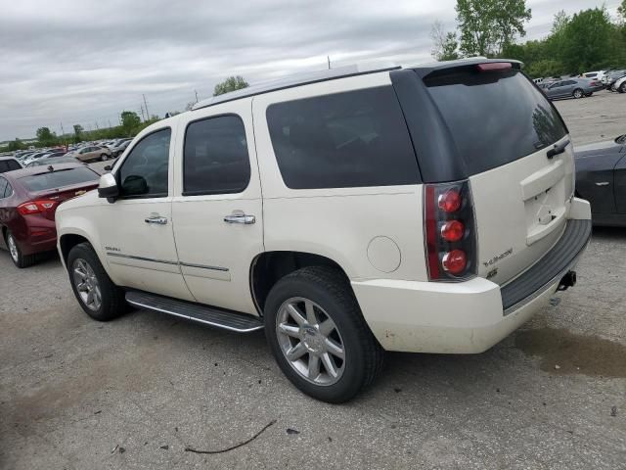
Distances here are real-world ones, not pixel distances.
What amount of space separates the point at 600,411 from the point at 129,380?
310cm

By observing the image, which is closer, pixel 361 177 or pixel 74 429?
pixel 361 177

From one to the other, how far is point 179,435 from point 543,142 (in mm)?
2828

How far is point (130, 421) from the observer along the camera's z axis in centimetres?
339

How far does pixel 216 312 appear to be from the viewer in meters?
3.93

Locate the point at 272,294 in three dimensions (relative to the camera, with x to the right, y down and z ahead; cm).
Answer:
(-25, 37, 332)

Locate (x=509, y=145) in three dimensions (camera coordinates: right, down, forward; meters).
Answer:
(1.10, -0.50, 2.98)

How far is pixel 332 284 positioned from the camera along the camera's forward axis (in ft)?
10.0

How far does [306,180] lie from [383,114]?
1.94 feet

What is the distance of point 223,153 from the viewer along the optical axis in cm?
360

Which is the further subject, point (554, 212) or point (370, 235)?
point (554, 212)

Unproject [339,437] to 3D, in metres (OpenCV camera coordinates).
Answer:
(0.15, 1.12, 2.94)

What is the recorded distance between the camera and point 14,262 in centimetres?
891

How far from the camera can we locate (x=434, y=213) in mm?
2576

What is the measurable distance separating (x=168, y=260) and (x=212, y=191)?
787 millimetres

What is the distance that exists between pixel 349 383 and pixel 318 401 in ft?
1.18

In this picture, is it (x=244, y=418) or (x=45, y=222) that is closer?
(x=244, y=418)

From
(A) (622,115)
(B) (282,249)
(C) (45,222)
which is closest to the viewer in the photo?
(B) (282,249)

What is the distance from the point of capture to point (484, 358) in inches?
141

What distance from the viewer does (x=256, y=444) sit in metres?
2.99

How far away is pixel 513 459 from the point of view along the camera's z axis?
2582mm

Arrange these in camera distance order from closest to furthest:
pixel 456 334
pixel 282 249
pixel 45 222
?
pixel 456 334
pixel 282 249
pixel 45 222

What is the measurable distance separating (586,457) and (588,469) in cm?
9
